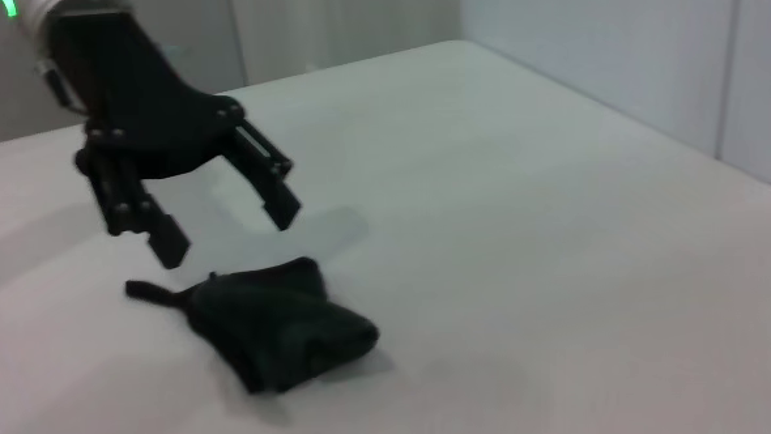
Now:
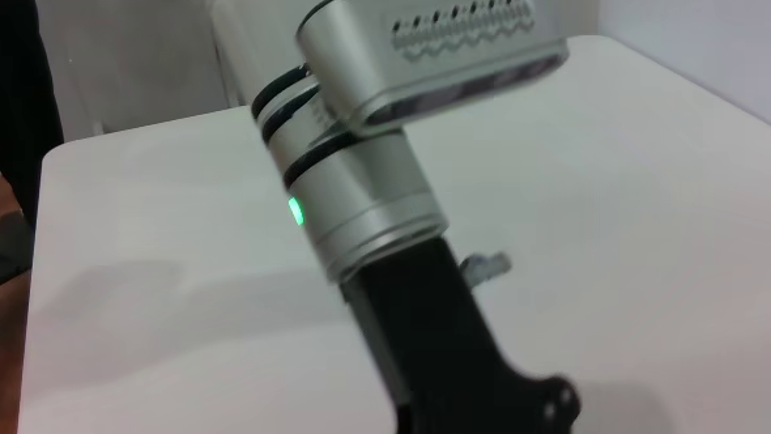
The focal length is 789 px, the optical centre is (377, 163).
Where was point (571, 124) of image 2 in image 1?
[439, 116]
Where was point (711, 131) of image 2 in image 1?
[561, 115]
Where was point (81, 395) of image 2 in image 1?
out of view
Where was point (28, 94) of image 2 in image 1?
out of view
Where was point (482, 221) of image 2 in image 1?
[356, 202]
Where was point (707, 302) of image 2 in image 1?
[552, 254]
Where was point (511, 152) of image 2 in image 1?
[384, 142]
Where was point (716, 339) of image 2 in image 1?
[559, 283]
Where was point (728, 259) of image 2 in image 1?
[571, 218]
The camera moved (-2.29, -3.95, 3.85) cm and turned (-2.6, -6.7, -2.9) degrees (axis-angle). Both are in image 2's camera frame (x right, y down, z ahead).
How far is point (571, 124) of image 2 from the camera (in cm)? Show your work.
In image 1: (439, 116)
Lens distortion: small
Corrected for the turn = (439, 116) rotated by (2.6, 6.7, 2.9) degrees = (537, 84)
Shift in y = 84 - 124 = -40 px
Pixels from centre = 84 - 163 = -79 px
Depth = (focal length * move down - pixels from centre * move ahead) / shift = (789 * (-3.95) - (-79) * 3.85) / (-40) = (-3116.55 - (-304.15)) / (-40) = -2812.4 / (-40) = 70.3 cm
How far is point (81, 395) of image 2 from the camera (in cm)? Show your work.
In image 1: out of view, so can't triangulate
Depth ~ 45.9 cm
